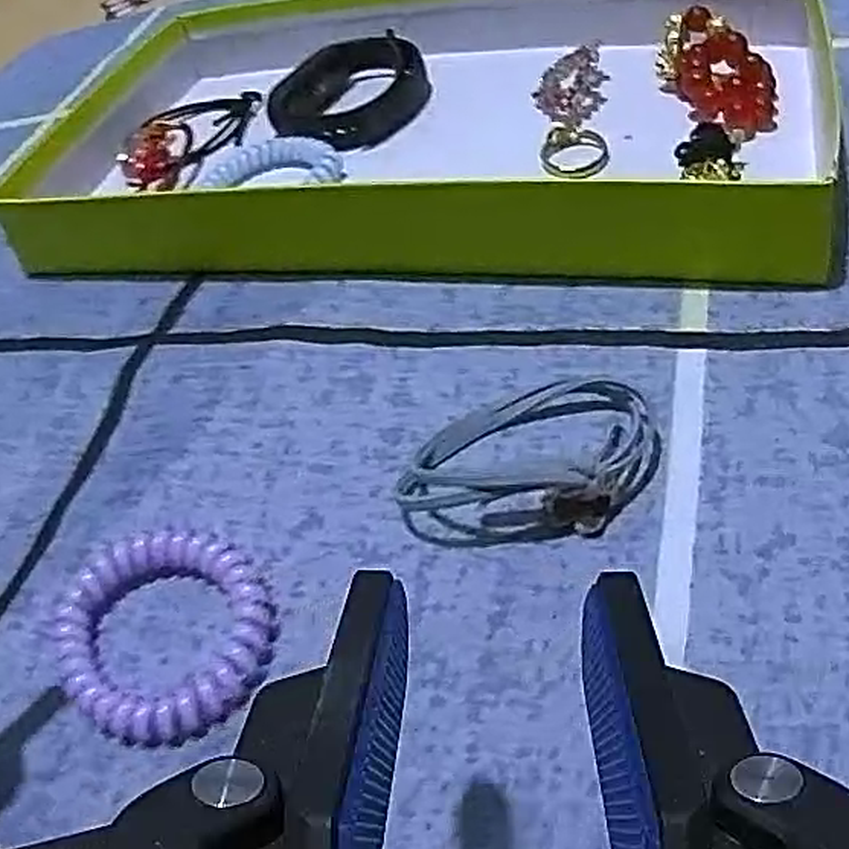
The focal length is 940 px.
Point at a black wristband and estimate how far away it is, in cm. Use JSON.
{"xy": [304, 98], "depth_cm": 34.4}
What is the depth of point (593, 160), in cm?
29.0
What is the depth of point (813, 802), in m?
0.075
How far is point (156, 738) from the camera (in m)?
0.172
